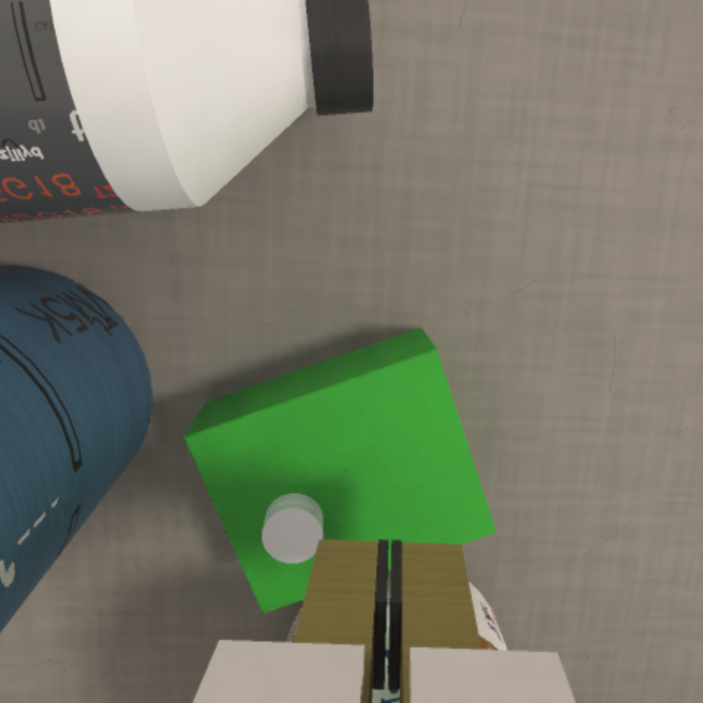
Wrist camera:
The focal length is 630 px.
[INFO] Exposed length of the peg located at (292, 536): 0.9 cm
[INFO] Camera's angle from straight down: 14 degrees
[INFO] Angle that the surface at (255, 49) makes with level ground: 38 degrees
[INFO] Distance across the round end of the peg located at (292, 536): 1.6 cm
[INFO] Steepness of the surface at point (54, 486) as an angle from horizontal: 90 degrees
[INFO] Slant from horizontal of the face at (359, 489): 0 degrees
